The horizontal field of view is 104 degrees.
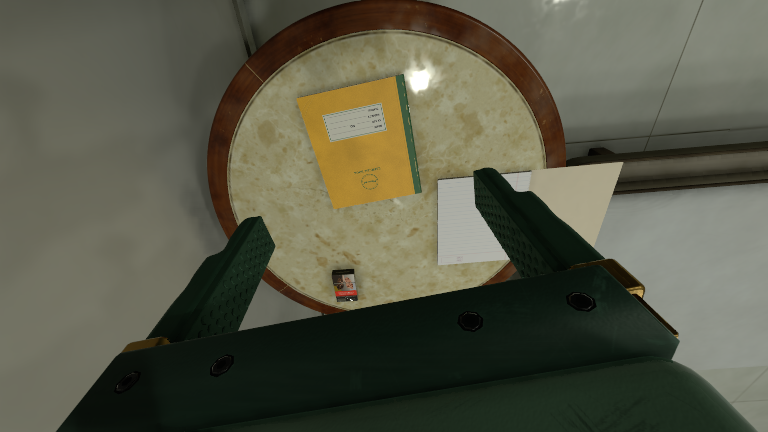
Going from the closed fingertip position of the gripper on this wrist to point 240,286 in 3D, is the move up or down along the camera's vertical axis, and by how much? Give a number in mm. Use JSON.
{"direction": "down", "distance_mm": 31}

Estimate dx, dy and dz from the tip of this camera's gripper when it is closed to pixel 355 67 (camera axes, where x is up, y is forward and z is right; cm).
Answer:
(19.6, 25.2, -3.1)

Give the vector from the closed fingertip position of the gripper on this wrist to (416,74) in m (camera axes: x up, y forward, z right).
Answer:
(0.190, 0.258, 0.052)

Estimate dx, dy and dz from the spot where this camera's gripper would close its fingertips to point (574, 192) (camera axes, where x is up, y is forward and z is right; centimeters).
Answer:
(3.7, 35.9, 33.1)

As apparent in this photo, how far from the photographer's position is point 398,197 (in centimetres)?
51.1

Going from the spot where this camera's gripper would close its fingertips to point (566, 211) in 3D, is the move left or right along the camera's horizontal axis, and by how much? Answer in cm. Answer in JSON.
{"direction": "right", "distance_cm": 32.9}

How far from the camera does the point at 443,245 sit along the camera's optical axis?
56.0cm

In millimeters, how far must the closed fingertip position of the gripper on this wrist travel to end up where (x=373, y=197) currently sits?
352

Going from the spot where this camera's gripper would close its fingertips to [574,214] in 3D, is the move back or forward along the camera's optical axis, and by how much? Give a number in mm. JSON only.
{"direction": "forward", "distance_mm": 382}

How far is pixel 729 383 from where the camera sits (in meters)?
1.78

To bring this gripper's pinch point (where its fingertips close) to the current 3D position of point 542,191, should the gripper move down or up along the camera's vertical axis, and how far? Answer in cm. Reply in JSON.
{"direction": "up", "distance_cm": 3.9}

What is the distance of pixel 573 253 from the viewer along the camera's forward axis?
0.08 m

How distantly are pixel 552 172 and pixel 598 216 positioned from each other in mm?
138

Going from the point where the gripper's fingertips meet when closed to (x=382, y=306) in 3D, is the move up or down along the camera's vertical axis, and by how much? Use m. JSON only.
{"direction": "down", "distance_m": 0.023}

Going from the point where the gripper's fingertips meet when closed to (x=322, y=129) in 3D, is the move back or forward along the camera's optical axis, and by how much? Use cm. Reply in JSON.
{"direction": "forward", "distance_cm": 28.9}

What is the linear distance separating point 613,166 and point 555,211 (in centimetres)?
10.9

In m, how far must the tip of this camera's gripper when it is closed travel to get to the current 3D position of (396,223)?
0.39

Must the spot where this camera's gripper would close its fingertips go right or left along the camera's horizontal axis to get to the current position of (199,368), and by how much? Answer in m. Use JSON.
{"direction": "left", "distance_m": 0.030}

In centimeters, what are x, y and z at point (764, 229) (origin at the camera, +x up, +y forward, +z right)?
(-3.3, 73.0, 92.1)

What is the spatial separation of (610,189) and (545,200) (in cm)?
10.7
